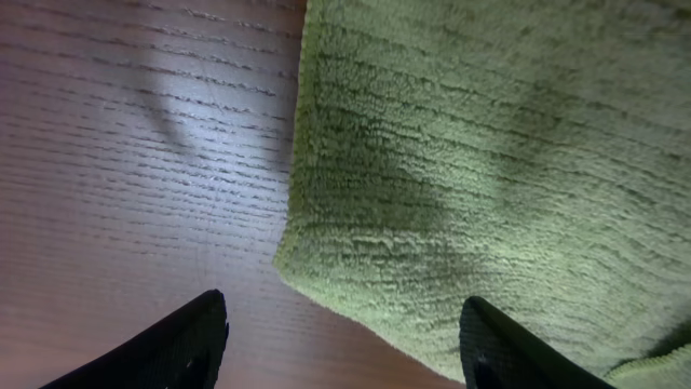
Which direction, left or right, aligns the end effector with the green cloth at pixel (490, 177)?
right
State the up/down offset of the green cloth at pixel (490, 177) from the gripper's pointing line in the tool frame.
up by 1.1 in
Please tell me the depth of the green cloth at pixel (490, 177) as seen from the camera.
4.4 in
